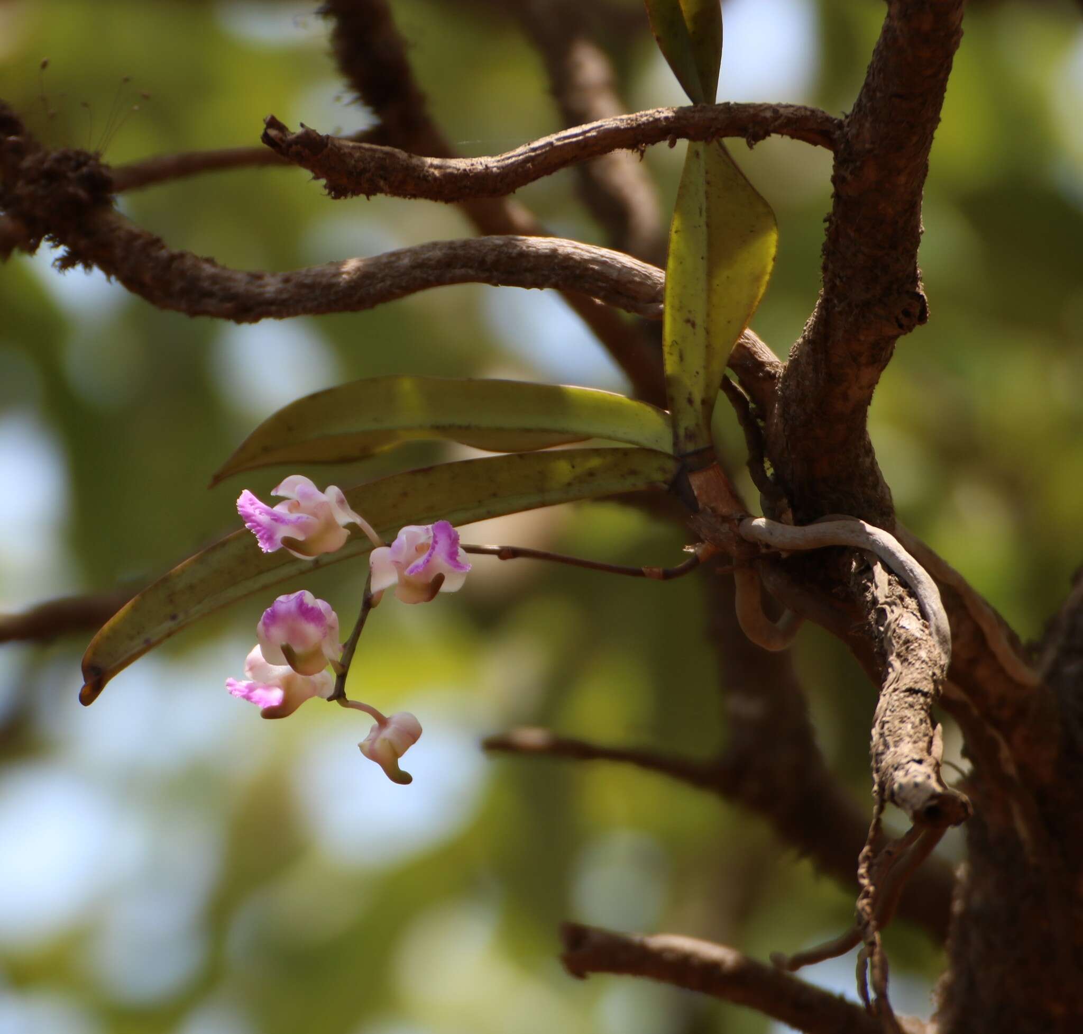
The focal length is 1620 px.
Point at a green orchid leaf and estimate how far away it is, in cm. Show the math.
Location: (387, 514)
Endpoints: (83, 657), (660, 453)
Size in pixels = sqrt((660 - 83)**2 + (657 - 453)**2) = 612 px
Physical size ~ 9.0 cm
Distance from the camera = focal length * physical size / size in pixels = 1620 * 9.0 / 612 = 23.8 cm
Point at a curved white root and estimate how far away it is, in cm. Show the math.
Location: (859, 540)
Endpoints: (746, 518), (945, 611)
Size in pixels = sqrt((945 - 746)**2 + (611 - 518)**2) = 220 px
Physical size ~ 3.1 cm
Distance from the camera = focal length * physical size / size in pixels = 1620 * 3.1 / 220 = 22.8 cm
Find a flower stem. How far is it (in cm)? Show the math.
Location: (596, 564)
Endpoints: (464, 551), (697, 566)
Size in pixels = sqrt((697 - 464)**2 + (566 - 551)**2) = 233 px
Physical size ~ 3.4 cm
Distance from the camera = focal length * physical size / size in pixels = 1620 * 3.4 / 233 = 23.6 cm
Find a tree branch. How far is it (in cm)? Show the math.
Location: (532, 156)
Endpoints: (276, 152), (835, 121)
Size in pixels = sqrt((835 - 276)**2 + (152 - 121)**2) = 560 px
Physical size ~ 7.8 cm
Distance from the camera = focal length * physical size / size in pixels = 1620 * 7.8 / 560 = 22.6 cm
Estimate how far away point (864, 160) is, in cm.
22.2
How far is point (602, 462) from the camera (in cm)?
24.0
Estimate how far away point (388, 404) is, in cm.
24.9
